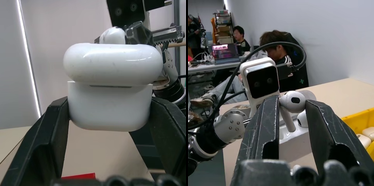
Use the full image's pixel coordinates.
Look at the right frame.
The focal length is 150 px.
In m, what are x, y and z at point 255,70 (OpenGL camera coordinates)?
(-0.032, 0.028, -0.192)

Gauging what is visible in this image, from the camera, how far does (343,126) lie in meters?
0.07

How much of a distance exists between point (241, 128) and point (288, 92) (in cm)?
19.2

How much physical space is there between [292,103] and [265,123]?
3.7 centimetres

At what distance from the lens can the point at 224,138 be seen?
27.5 cm

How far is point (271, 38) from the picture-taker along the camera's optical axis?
3.460 ft

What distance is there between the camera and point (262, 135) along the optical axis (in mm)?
61

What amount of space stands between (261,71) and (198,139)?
18.6 centimetres

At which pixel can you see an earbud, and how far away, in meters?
[292,102], 0.100 meters

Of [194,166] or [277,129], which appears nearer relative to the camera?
[277,129]

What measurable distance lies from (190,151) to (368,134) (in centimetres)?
43.2

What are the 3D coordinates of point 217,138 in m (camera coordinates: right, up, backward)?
(-0.114, -0.082, -0.274)

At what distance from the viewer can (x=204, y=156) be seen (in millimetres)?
279

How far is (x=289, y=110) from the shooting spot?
10.1 centimetres

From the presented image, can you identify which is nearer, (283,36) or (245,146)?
(245,146)

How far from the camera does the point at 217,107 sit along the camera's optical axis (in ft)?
0.85

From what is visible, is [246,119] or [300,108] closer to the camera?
[300,108]

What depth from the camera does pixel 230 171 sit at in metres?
0.36
